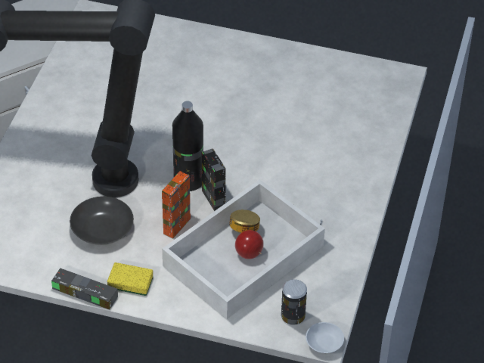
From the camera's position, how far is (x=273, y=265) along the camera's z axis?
4089 millimetres

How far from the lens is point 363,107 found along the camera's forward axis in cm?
462.1

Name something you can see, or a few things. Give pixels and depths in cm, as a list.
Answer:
- sponge (130, 278): 410.6 cm
- bowl (324, 337): 401.1 cm

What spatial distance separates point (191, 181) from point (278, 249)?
1.112 ft

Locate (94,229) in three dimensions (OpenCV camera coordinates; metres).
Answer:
(-0.420, 0.137, 4.262)

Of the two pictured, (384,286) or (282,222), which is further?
(384,286)

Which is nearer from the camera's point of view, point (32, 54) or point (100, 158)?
point (100, 158)

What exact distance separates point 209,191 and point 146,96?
0.496m

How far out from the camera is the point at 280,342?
400.3 centimetres

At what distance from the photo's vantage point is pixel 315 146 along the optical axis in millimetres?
4505

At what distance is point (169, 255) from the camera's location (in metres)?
4.113

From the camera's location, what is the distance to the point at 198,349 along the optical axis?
5012mm

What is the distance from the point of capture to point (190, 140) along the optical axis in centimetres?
421.8

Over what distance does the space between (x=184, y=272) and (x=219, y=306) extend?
143 millimetres

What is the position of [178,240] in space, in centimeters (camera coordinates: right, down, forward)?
(-17.5, 16.5, 414.3)

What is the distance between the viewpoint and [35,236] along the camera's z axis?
424.7cm

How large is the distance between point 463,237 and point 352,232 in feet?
3.922
